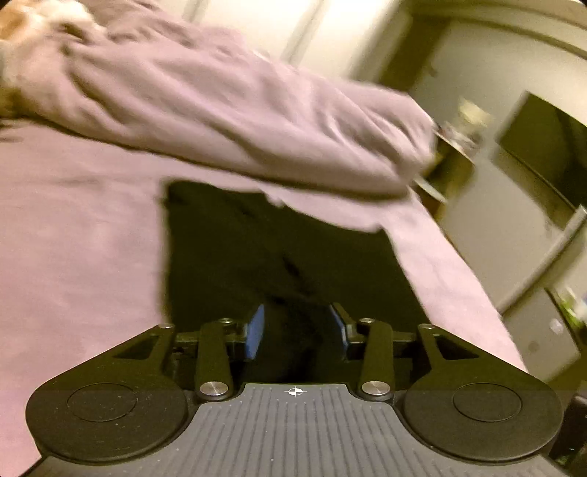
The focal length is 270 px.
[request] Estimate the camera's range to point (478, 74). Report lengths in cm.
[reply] 175.7 centimetres
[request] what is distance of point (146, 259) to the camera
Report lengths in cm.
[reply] 24.9 centimetres
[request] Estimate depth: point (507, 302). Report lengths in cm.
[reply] 124.4 centimetres
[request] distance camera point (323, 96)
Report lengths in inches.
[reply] 20.8 inches
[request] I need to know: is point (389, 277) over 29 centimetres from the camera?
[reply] yes
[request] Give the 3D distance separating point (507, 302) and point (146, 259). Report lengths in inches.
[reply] 69.6 inches
